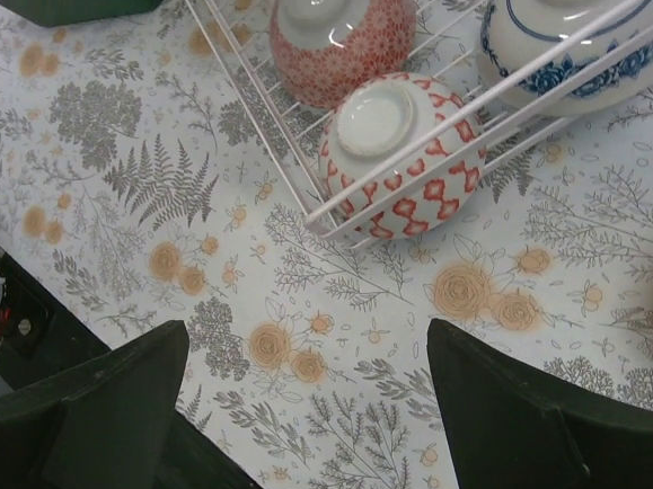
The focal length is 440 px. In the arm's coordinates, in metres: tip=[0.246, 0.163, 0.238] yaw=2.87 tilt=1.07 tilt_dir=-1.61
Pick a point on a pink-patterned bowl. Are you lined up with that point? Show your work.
Pink-patterned bowl: pixel (331, 42)
Spot straight below the gripper: (418, 334)
Gap right in the image ~ -0.034 m
Gap up in the image ~ 0.198 m
Image right, in the arm's axes = (cos(yaw), sin(yaw)) = (cos(2.87), sin(2.87)) = (-0.963, 0.268)
Image up, in the arm's axes = (-sin(yaw), cos(yaw)) = (-0.268, -0.963)
Move = gap right * image right + gap up * image up = -0.034 * (-0.963, 0.268) + 0.198 * (-0.268, -0.963) = (-0.020, -0.200) m
Goal = tip + move = (0.246, 0.163) + (-0.020, -0.200) = (0.226, -0.037) m
Length of the move = sqrt((-0.020)**2 + (-0.200)**2) = 0.201 m
Lined up (within 0.02 m)? 0.201 >= 0.02, so no
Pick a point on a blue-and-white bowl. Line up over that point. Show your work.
Blue-and-white bowl: pixel (521, 27)
Spot straight below the gripper: (418, 334)
Gap right in the image ~ 0.083 m
Gap up in the image ~ 0.173 m
Image right, in the arm's axes = (cos(yaw), sin(yaw)) = (cos(2.87), sin(2.87)) = (-0.963, 0.268)
Image up, in the arm's axes = (-sin(yaw), cos(yaw)) = (-0.268, -0.963)
Move = gap right * image right + gap up * image up = 0.083 * (-0.963, 0.268) + 0.173 * (-0.268, -0.963) = (-0.126, -0.144) m
Goal = tip + move = (0.246, 0.163) + (-0.126, -0.144) = (0.120, 0.019) m
Length of the move = sqrt((-0.126)**2 + (-0.144)**2) = 0.191 m
Lined up to begin with (within 0.02 m)? 0.191 >= 0.02, so no
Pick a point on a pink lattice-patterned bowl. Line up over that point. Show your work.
Pink lattice-patterned bowl: pixel (398, 106)
Spot straight below the gripper: (418, 334)
Gap right in the image ~ 0.012 m (measured in the arm's xy plane; from this camera angle, the point appears left of the landing spot)
Gap up in the image ~ 0.134 m
Image right, in the arm's axes = (cos(yaw), sin(yaw)) = (cos(2.87), sin(2.87)) = (-0.963, 0.268)
Image up, in the arm's axes = (-sin(yaw), cos(yaw)) = (-0.268, -0.963)
Move = gap right * image right + gap up * image up = 0.012 * (-0.963, 0.268) + 0.134 * (-0.268, -0.963) = (-0.047, -0.126) m
Goal = tip + move = (0.246, 0.163) + (-0.047, -0.126) = (0.199, 0.037) m
Length of the move = sqrt((-0.047)**2 + (-0.126)**2) = 0.134 m
Lined up to begin with (within 0.02 m)? 0.134 >= 0.02, so no
